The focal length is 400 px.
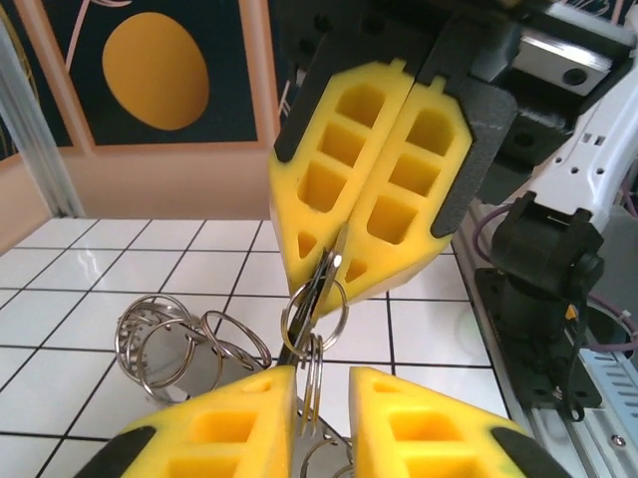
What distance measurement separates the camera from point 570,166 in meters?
0.337

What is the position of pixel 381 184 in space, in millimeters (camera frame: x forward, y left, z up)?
(99, -16, 14)

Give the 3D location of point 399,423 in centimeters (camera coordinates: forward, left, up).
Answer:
(7.0, -1.5, -3.3)

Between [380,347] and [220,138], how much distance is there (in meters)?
0.459

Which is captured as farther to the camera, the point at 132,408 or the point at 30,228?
the point at 30,228

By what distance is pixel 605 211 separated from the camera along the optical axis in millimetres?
331

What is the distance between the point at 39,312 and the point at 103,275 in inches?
3.51

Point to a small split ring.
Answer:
[315,310]

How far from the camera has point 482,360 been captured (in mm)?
401

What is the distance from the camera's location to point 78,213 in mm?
789

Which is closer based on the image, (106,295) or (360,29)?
(360,29)

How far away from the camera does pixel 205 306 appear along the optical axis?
49.4cm

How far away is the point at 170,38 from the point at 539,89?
2.063 feet

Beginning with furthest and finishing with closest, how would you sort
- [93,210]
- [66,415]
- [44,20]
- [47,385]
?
[93,210], [44,20], [47,385], [66,415]

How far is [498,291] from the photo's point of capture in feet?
1.542

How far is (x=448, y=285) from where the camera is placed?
50.3 cm

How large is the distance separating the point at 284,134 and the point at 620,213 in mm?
721

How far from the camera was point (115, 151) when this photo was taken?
2.368 feet
